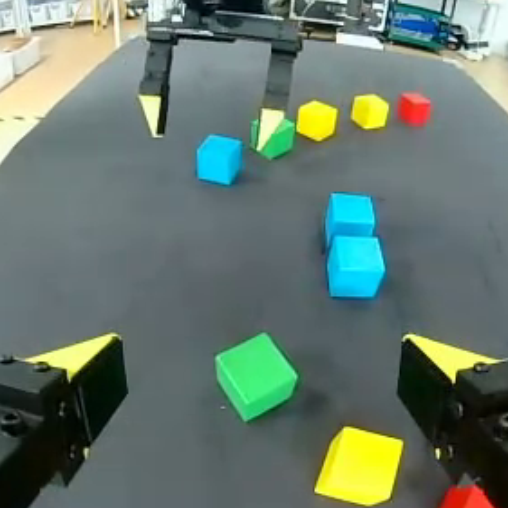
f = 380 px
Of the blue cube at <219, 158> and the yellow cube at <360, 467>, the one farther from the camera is the blue cube.
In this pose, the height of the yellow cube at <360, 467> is 3 centimeters.
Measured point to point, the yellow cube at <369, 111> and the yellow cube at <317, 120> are 8 centimeters apart.
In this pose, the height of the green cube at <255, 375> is 3 centimeters.
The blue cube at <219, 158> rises 3 centimeters from the tabletop.
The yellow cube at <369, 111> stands 3 centimeters high.
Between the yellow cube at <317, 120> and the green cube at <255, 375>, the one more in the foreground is the green cube.
